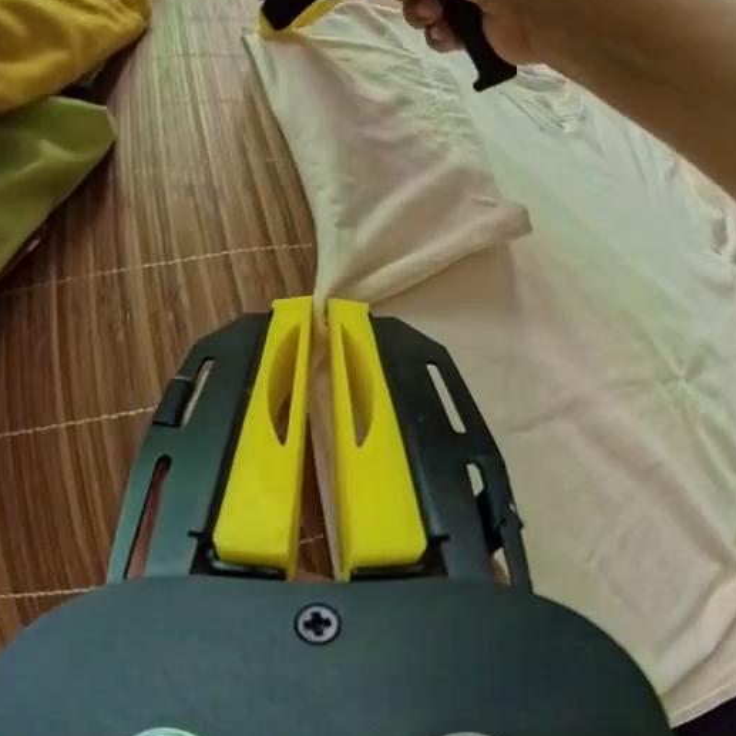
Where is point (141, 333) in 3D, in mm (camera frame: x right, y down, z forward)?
(-129, -17, 206)

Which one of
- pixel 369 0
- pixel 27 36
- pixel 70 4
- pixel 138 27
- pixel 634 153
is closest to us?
pixel 27 36

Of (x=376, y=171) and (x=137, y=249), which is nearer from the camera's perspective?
(x=137, y=249)

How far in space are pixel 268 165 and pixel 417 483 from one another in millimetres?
269

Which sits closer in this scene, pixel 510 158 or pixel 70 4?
pixel 70 4

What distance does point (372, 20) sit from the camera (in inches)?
13.95

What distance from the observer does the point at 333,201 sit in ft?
0.846

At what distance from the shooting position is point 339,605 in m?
0.054

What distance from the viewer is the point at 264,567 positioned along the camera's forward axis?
65mm

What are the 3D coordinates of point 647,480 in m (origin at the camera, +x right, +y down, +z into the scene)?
(0.244, 0.104, 0.302)

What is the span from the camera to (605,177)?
432mm

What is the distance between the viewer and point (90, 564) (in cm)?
16.3

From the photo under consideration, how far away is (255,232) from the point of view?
0.248 meters

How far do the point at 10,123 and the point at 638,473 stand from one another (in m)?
0.529

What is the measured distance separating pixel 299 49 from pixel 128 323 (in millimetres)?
307

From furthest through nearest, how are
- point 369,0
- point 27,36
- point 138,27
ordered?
1. point 369,0
2. point 138,27
3. point 27,36

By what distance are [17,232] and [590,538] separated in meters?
0.433

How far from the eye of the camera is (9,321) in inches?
6.96

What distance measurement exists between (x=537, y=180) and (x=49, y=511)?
483 millimetres

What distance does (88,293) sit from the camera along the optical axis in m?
0.200

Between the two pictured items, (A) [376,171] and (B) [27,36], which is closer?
(B) [27,36]

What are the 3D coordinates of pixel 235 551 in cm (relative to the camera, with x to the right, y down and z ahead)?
(-2.2, 3.2, 6.4)

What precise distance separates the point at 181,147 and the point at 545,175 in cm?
36.0
